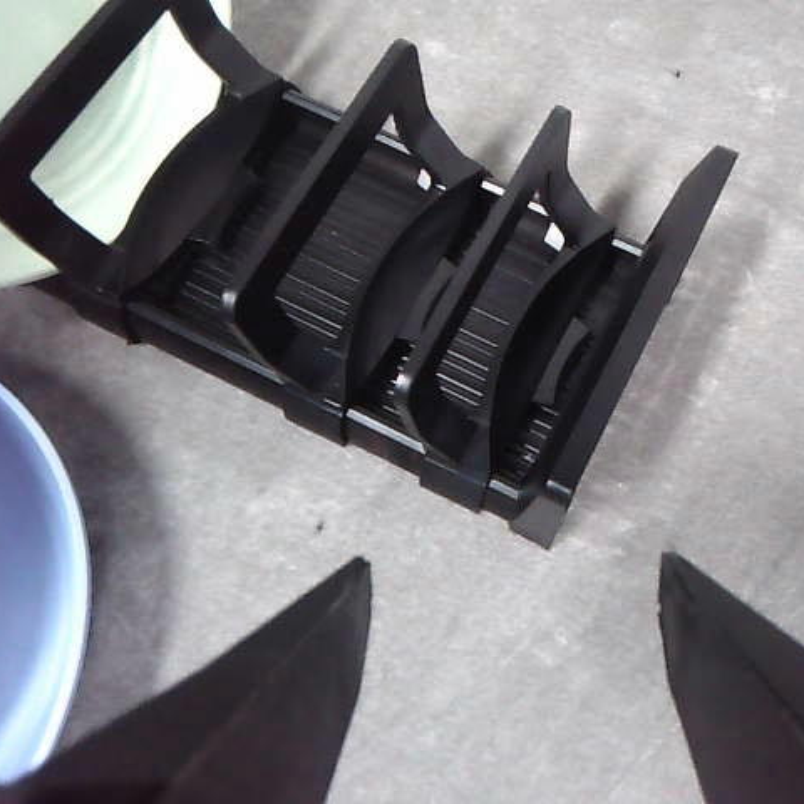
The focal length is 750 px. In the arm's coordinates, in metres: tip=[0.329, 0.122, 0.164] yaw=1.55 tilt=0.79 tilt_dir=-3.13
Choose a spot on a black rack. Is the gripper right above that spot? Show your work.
Black rack: pixel (384, 283)
Where the gripper would land: (525, 659)
Error right in the picture ≈ -0.047 m
Error up in the picture ≈ 0.116 m
Picture right, in the arm's axes = (cos(yaw), sin(yaw)) = (cos(1.55), sin(1.55)) = (0.021, 1.000)
Picture up, in the arm's axes = (-sin(yaw), cos(yaw)) = (-1.000, 0.021)
Move = error right × picture right + error up × picture up = -0.047 × (0.021, 1.000) + 0.116 × (-1.000, 0.021) = (-0.117, -0.045) m
Goal = tip + move = (0.329, 0.122) + (-0.117, -0.045) = (0.212, 0.077) m
Distance to move = √((-0.117)² + (-0.045)²) = 0.125 m
Lined up (within 0.02 m)? 0.125 ≥ 0.02, so no
